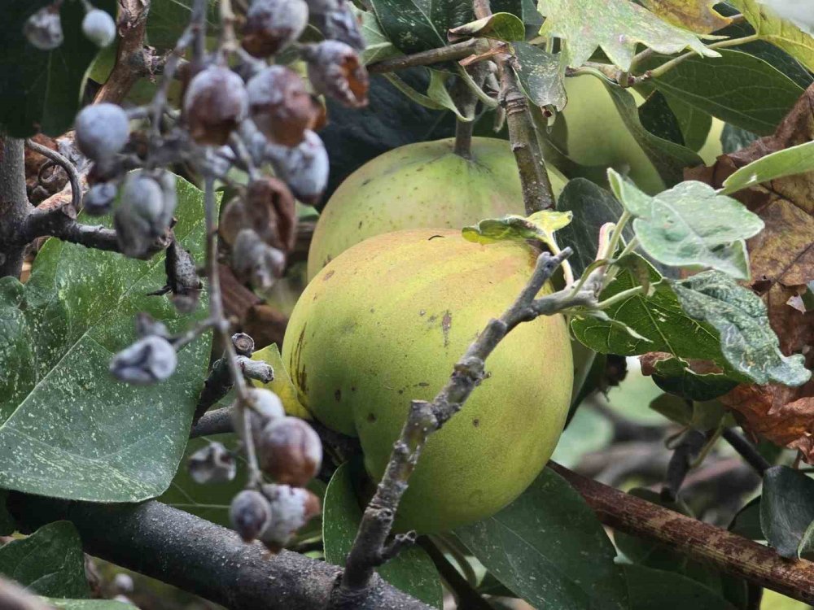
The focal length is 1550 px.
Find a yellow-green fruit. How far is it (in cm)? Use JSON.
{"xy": [414, 354], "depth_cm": 42.2}
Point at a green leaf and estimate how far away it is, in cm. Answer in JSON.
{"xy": [733, 89], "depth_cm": 53.0}
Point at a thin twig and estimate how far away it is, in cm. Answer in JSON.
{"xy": [430, 56], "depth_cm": 48.4}
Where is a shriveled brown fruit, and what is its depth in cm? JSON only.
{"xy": [282, 105], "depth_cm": 26.8}
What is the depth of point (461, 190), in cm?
49.5
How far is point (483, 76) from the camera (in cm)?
50.1
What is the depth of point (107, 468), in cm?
41.4
